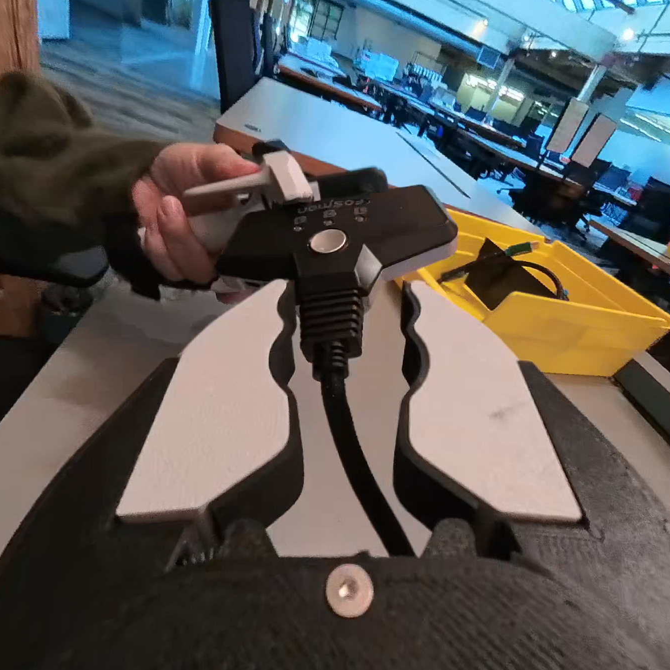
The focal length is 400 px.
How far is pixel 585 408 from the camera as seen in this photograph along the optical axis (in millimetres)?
437

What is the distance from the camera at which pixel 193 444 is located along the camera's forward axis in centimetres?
7.5

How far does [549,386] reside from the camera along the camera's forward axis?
0.085 m

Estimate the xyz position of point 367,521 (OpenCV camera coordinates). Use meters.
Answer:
(0.021, 0.109, 0.245)

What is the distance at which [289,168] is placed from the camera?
183 mm

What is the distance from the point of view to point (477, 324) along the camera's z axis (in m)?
0.104

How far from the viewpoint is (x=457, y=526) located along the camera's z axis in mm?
62

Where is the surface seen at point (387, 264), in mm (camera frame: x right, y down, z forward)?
(20, -27, 149)

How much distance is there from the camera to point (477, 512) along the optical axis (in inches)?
2.56

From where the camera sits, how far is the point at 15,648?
5.2cm

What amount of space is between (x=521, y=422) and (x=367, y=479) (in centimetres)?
5.9

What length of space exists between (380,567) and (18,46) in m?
0.934

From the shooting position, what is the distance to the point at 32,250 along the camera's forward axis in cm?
32.1

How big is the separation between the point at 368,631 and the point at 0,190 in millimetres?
355

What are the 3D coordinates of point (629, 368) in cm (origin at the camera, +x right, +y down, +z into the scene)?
(42.3, 4.6, 56.3)
